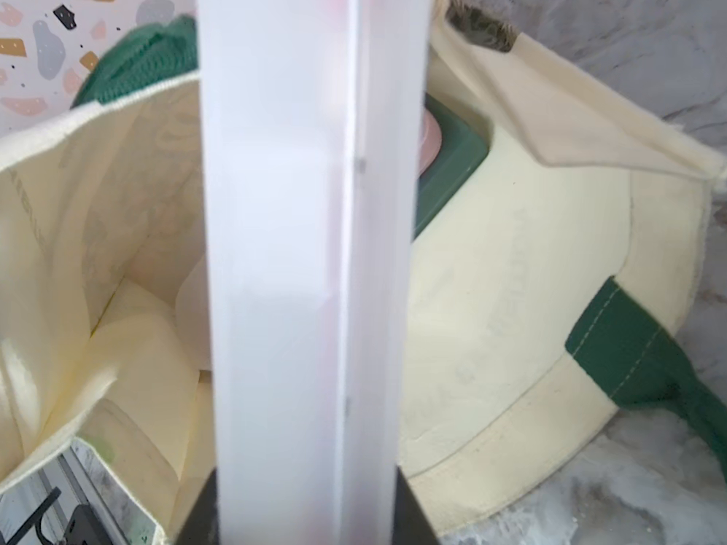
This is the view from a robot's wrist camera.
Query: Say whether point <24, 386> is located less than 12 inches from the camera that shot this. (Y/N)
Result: Y
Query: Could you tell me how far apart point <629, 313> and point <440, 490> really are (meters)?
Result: 0.122 meters
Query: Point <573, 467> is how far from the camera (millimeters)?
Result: 240 millimeters
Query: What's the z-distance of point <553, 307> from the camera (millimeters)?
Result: 262 millimeters
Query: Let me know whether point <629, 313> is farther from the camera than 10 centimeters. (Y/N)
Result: Y
